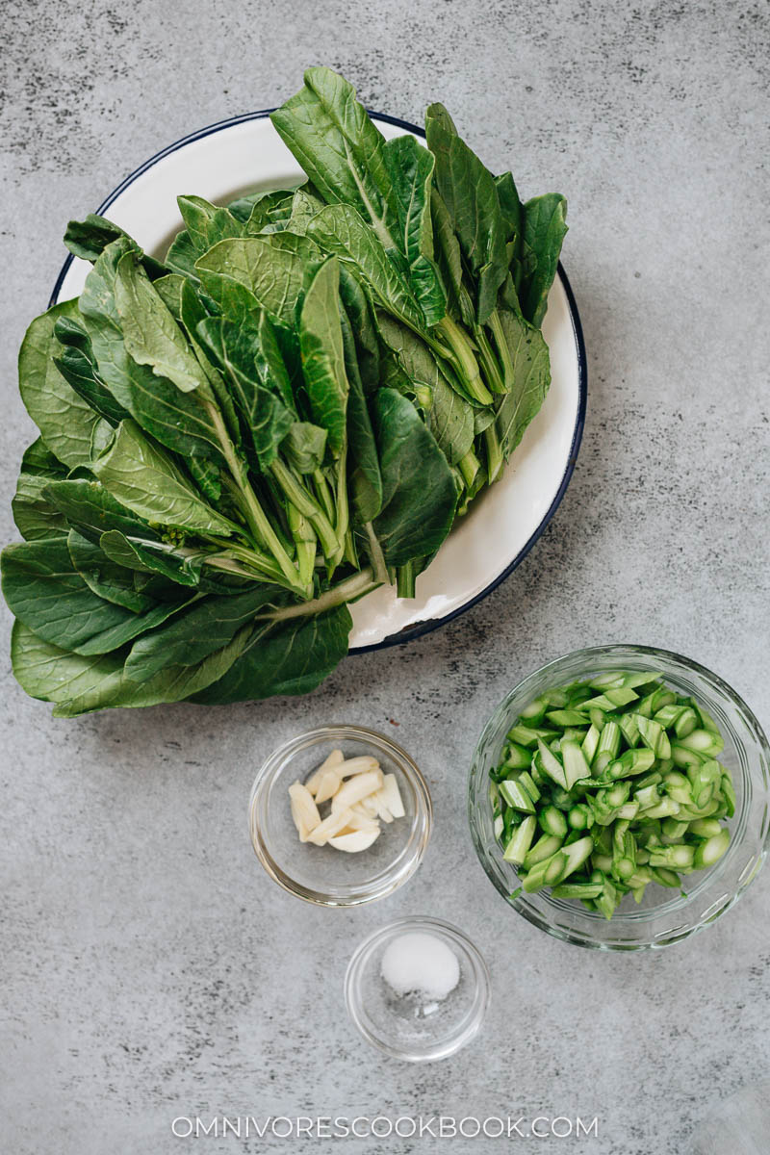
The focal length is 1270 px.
What's the distance from my viewpoint to the white ceramic plate at (536, 454)? Roughly is fine.

approximately 60 cm

Does the camera see the dark green leaf at (140, 380) from a shorter distance than the pile of salt at (421, 968)? Answer yes or no.

yes

What is the depth value of the small glass bowl at (327, 861)? Roughly is fine.

approximately 65 cm

Please estimate how far the white ceramic plate at (536, 454) lies from the small glass bowl at (327, 861). Roughly is fine.

approximately 23 cm

how much further is the spot at pixel (638, 437) than the spot at pixel (446, 179) from the cam
Roughly is fine.

approximately 11 cm

What's the z-distance of the spot at pixel (154, 888) from the camera? Roughly is fine.

approximately 66 cm

